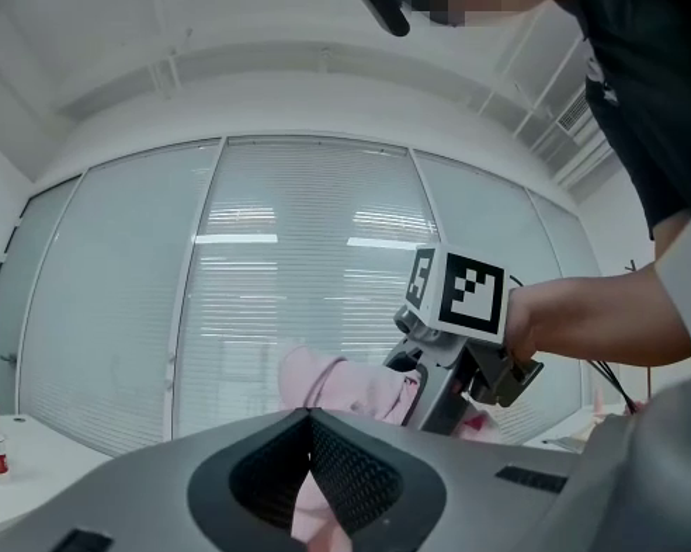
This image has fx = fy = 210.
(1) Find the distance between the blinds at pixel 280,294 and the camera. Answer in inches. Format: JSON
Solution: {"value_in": 29.1}
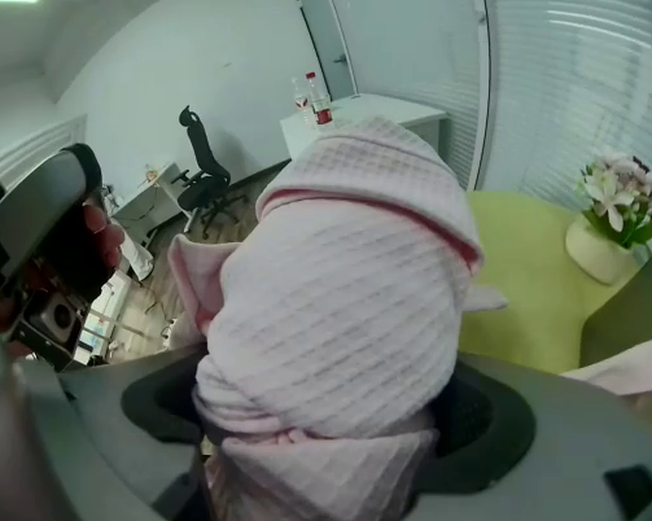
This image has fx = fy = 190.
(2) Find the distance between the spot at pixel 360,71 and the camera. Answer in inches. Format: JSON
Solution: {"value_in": 37.3}
